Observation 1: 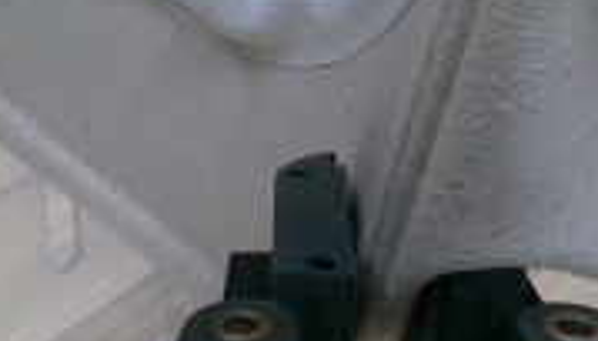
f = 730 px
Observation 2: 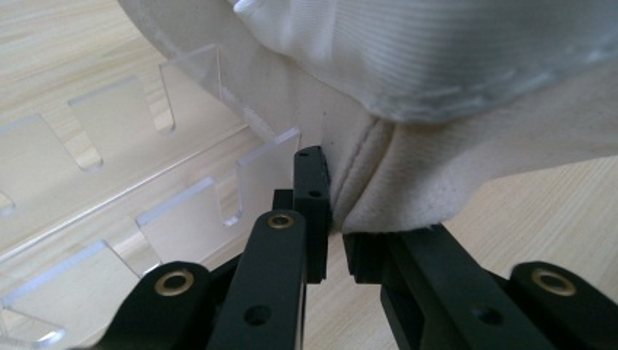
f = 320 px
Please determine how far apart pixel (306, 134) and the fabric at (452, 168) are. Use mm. 61 mm
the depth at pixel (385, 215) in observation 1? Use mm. 84 mm
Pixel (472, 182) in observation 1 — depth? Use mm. 77 mm
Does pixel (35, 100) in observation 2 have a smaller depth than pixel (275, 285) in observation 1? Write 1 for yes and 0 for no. 0
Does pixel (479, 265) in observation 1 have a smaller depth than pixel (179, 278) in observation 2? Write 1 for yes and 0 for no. 0
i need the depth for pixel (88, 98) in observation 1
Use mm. 166 mm
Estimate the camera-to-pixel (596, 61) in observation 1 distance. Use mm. 71 mm
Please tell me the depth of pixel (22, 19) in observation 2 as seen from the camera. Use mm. 252 mm
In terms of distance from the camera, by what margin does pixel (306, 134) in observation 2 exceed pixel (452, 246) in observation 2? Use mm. 47 mm
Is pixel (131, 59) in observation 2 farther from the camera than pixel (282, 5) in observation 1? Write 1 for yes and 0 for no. 1
